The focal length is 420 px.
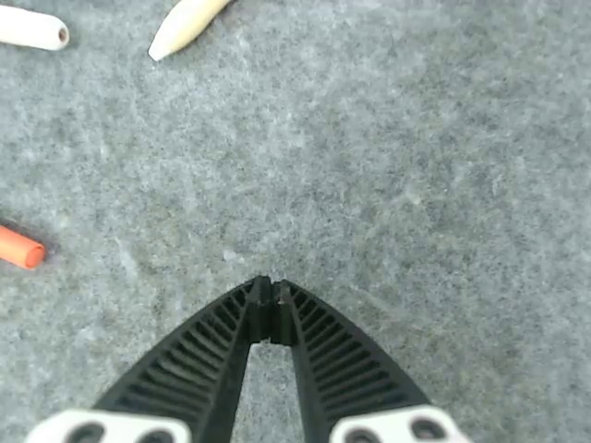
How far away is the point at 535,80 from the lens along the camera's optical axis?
139mm

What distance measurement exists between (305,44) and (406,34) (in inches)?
1.37

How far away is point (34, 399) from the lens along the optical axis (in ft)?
0.439

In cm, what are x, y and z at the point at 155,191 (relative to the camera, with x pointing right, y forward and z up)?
(-5.0, 14.0, 1.0)

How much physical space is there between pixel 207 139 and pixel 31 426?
0.357ft

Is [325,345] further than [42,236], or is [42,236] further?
[42,236]

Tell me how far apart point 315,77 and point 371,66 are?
0.019 m

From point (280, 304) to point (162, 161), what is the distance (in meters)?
0.066

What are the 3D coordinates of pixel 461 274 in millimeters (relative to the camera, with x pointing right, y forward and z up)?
(49, 132, -17)

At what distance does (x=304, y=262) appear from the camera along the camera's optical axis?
0.135m

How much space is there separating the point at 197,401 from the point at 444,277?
8.4 centimetres

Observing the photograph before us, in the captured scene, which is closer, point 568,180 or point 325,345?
point 325,345

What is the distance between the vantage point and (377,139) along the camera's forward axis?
139 mm

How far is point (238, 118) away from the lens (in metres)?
0.142

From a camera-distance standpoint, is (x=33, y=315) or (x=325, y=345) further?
(x=33, y=315)

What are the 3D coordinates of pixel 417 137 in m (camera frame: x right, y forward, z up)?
(0.037, 0.138, 0.028)

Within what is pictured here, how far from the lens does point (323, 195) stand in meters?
0.137

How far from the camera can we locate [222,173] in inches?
5.51

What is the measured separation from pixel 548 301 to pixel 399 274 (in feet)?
0.152

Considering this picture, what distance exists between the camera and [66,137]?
0.473 ft

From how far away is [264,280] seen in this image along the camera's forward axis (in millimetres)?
129
